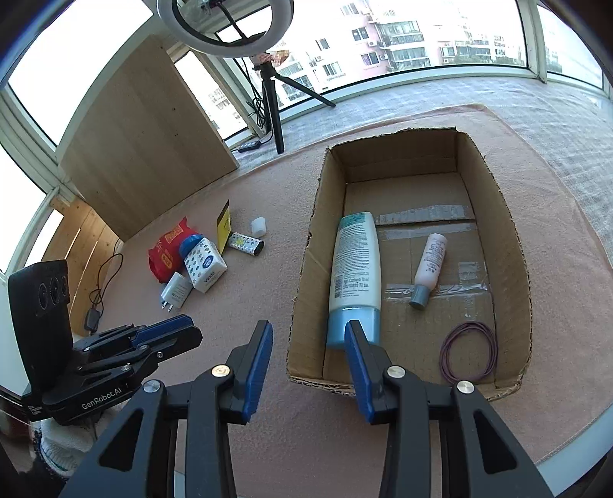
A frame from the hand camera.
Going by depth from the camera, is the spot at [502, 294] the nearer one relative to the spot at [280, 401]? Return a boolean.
true
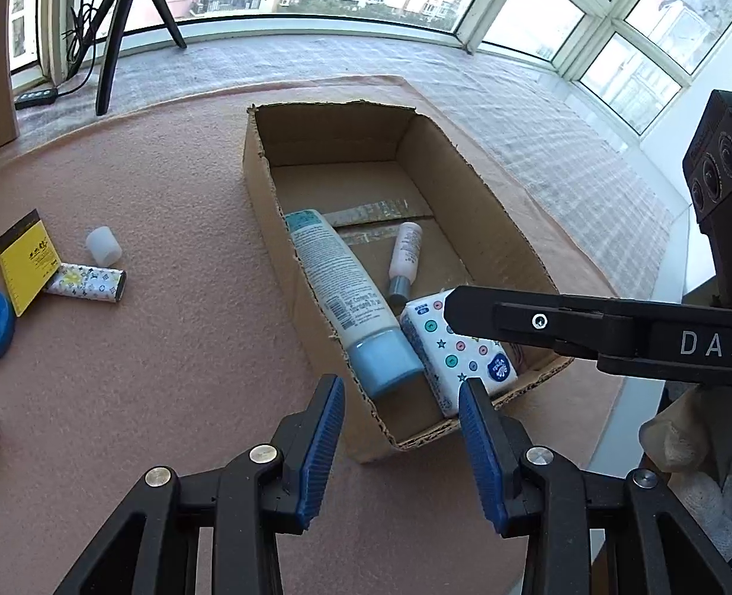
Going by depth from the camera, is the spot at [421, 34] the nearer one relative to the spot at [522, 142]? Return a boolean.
false
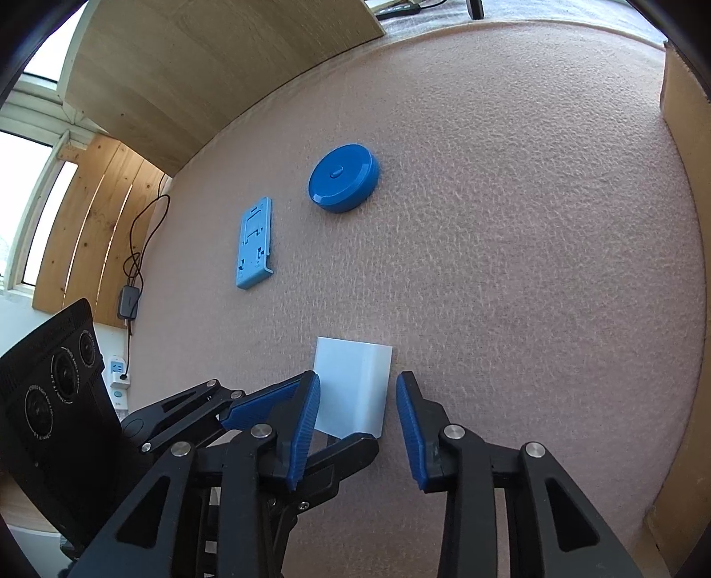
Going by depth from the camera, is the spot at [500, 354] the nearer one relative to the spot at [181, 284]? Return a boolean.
true
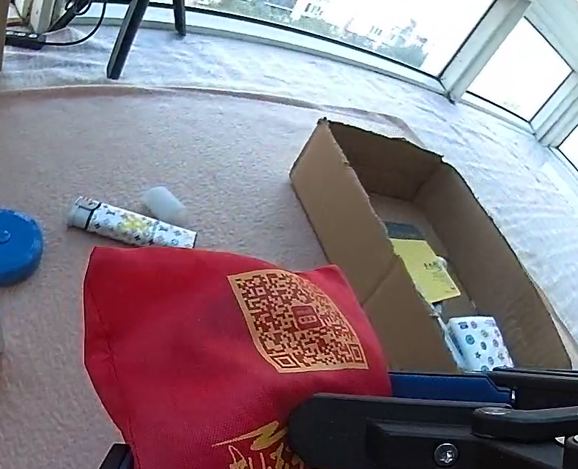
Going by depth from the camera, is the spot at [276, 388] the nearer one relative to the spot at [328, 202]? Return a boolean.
true
